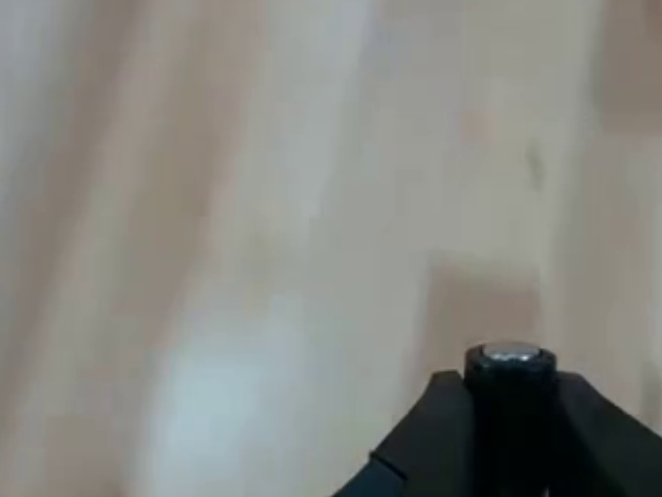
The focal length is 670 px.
Could you estimate how far the spot at (188, 442) is from the camera, in inches?
Answer: 9.8 inches
Which sits in front relative to the camera, the spot at (419, 489) or the spot at (634, 122)?
Answer: the spot at (419, 489)
Quick one: depth of the spot at (452, 203), in inches?
Answer: 10.3 inches
I want to know how far the spot at (609, 269) is from the camera. I need it in inches.
Answer: 9.8 inches
Now find how far the spot at (91, 225) is from the spot at (634, 122). I need it in inches.
Answer: 8.6 inches
